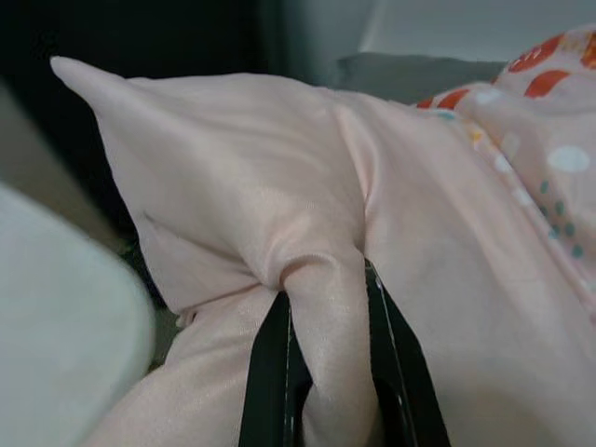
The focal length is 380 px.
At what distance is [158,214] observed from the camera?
14.4cm

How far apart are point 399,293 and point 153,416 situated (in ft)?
0.238

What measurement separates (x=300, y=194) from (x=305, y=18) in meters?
0.874

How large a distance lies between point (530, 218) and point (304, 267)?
12.2 cm

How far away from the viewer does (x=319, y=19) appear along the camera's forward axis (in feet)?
2.809

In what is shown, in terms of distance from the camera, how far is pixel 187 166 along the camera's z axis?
117mm

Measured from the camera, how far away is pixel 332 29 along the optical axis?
34.45 inches

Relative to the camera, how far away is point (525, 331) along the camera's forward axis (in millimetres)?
117

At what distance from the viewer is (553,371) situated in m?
0.110

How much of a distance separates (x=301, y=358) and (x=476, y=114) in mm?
185

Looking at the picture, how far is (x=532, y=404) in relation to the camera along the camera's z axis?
0.341 feet

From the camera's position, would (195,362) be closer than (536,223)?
Yes

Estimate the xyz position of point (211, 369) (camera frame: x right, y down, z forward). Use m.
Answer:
(-0.024, 0.039, 0.101)

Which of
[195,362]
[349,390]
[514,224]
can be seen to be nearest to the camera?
[349,390]

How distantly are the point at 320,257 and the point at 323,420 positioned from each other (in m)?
0.029

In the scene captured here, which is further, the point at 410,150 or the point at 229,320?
the point at 410,150

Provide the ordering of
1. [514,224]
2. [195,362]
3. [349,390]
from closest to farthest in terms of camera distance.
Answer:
[349,390]
[195,362]
[514,224]

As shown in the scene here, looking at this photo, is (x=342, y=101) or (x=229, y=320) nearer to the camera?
(x=229, y=320)

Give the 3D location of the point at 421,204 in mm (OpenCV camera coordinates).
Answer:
(44, -7, 140)

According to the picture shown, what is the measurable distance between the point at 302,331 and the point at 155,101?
0.333 feet

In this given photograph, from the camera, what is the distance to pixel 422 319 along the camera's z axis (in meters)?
0.107

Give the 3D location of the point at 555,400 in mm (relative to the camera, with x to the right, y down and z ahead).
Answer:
(71, 50, 106)

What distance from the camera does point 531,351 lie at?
0.369 feet
